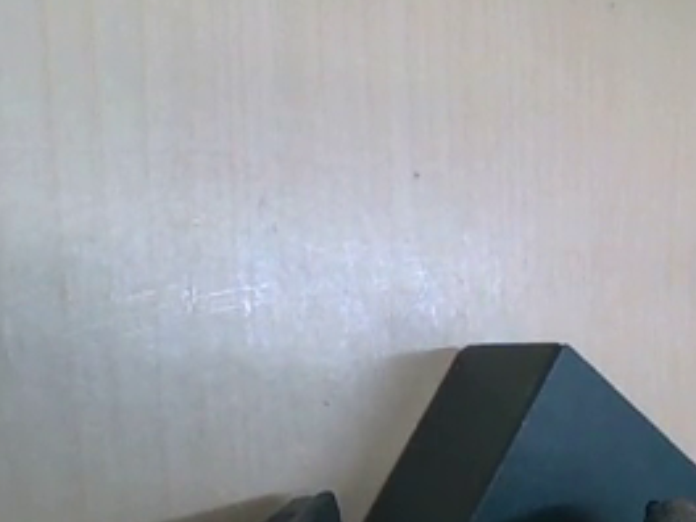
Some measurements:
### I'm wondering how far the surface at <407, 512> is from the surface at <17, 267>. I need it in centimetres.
Around 6.0 cm.

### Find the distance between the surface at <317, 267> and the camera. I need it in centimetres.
Somewhere near 15.5 cm.

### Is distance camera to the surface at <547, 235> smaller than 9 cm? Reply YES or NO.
NO

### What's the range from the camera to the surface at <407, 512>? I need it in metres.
Around 0.147 m.

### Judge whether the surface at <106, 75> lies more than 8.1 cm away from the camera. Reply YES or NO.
YES

